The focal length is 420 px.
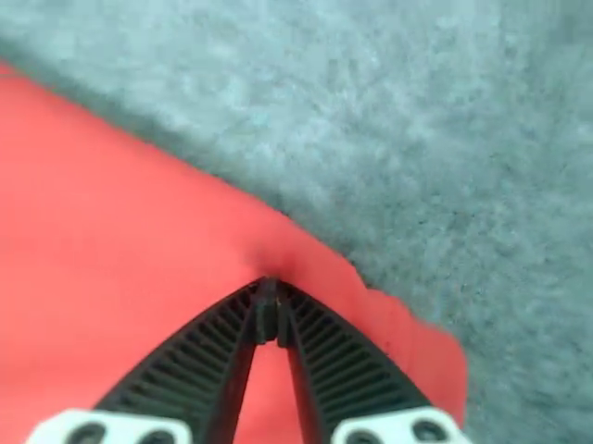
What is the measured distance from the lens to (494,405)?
145 mm

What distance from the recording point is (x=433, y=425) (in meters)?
0.074

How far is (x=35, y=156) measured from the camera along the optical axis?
0.113 meters

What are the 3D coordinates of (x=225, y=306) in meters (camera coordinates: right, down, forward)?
(-0.022, 0.023, 0.115)

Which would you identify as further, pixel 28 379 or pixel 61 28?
pixel 28 379

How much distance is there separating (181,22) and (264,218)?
0.188ft

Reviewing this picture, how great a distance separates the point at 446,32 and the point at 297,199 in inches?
2.43

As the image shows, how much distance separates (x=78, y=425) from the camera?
0.229ft

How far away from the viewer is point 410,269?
5.17 inches

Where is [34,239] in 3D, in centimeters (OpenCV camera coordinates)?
(-7.8, 0.5, 12.1)

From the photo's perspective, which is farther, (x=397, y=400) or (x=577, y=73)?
(x=577, y=73)

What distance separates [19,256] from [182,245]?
1.85 inches

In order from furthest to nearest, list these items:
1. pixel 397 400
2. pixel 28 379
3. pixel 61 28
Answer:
pixel 28 379, pixel 61 28, pixel 397 400

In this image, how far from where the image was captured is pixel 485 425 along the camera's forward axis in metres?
0.147

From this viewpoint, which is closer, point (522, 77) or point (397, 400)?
point (397, 400)

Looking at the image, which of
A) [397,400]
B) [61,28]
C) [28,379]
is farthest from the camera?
[28,379]

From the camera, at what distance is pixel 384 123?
0.394 ft

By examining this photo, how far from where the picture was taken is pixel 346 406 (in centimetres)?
8.3

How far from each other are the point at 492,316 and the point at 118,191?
0.399ft

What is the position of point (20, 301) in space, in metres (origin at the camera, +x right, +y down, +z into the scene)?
(-0.086, 0.024, 0.126)

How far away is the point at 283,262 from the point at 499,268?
0.069m

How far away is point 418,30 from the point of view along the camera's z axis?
0.115 metres

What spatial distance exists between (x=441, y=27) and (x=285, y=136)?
5.2cm
